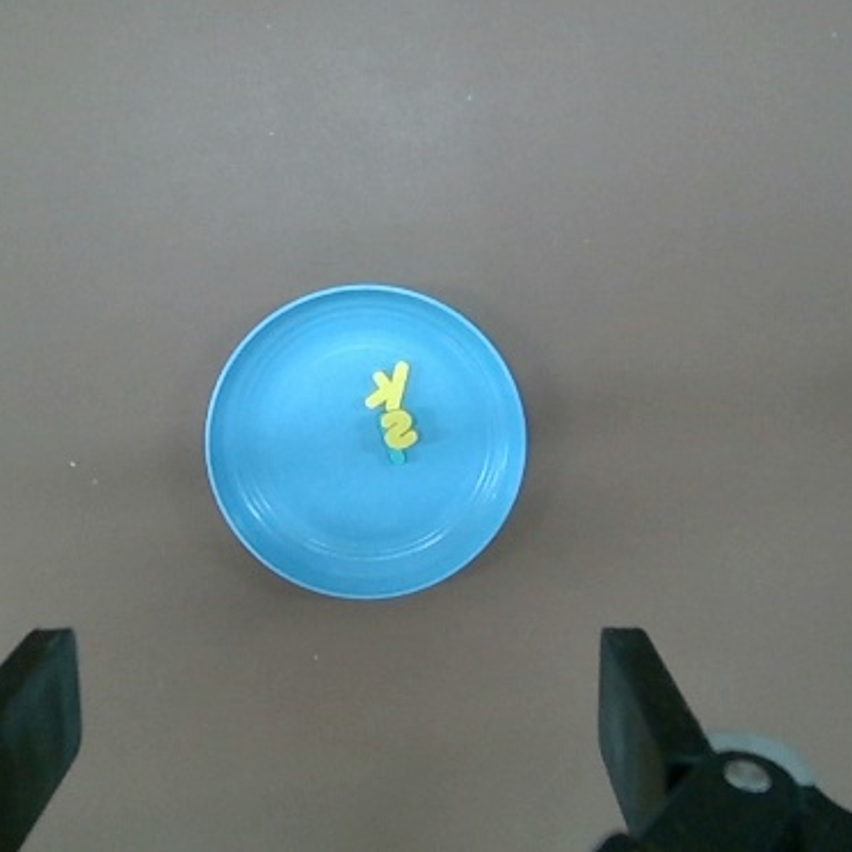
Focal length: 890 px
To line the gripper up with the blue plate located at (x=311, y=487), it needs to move 4.5 cm left.
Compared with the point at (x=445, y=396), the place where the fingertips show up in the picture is lower.
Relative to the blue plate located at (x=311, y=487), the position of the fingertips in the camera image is lower.
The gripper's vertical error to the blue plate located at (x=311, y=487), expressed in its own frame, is 8.4 cm down.
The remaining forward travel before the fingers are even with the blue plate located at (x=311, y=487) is 39.6 cm.
